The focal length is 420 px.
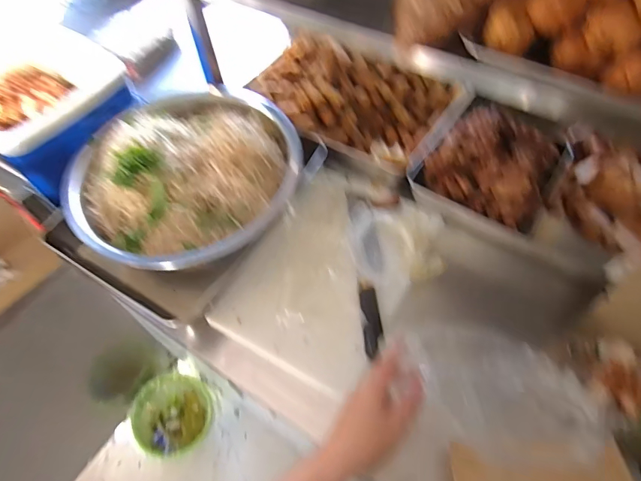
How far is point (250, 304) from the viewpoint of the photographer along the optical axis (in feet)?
2.104

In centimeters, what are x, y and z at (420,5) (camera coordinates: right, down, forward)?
(11.6, -27.2, 48.5)

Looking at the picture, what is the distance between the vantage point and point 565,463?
0.457 m

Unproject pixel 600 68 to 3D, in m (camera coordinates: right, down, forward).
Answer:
(0.275, -0.169, 0.412)

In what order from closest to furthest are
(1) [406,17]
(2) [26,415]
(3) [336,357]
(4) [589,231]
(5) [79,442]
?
(1) [406,17] < (3) [336,357] < (4) [589,231] < (2) [26,415] < (5) [79,442]

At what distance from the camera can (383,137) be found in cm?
84.5

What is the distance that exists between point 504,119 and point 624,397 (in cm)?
44.1

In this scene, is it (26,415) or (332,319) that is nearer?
(332,319)

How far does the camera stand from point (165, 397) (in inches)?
45.68

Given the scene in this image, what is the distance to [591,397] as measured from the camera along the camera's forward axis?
520mm

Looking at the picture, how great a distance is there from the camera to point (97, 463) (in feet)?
3.985

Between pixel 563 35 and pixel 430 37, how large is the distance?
139 millimetres

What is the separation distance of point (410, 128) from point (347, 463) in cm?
62.3

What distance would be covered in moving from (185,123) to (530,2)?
1.743 ft

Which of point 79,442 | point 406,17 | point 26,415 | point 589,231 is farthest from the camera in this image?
point 79,442

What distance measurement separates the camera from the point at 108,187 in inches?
24.75

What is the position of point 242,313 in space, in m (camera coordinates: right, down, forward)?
(-0.118, 0.111, 0.636)

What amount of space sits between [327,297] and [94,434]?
83.5cm

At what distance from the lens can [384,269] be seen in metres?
0.641

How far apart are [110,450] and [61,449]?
0.869 ft

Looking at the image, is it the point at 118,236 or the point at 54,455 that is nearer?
the point at 118,236

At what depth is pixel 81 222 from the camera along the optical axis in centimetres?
63.0

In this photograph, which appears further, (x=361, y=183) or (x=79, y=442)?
(x=79, y=442)
